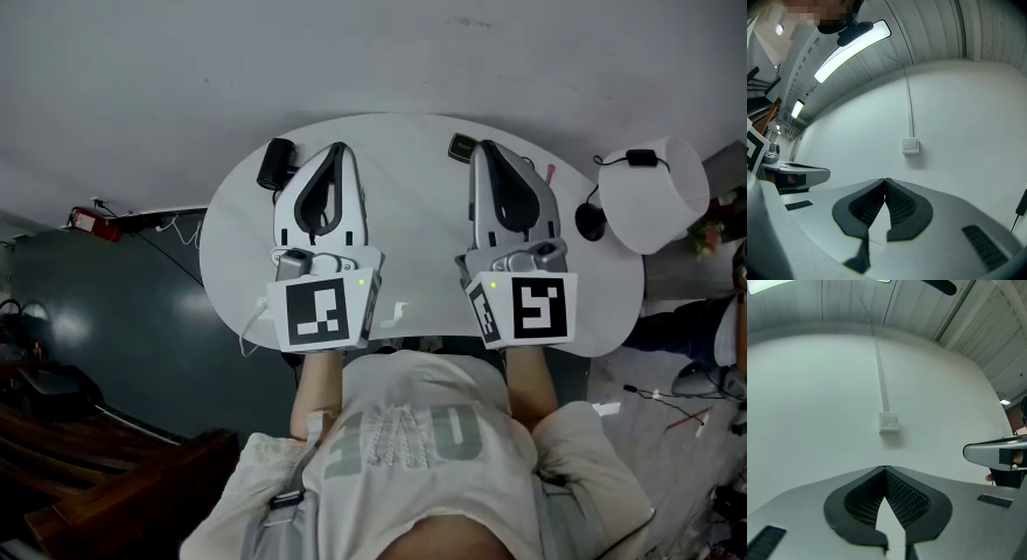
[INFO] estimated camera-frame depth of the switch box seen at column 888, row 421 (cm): 46
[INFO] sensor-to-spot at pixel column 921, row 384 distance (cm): 68
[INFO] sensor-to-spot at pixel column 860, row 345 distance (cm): 68
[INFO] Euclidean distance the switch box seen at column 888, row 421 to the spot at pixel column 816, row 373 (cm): 49
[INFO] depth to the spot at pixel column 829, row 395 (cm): 47
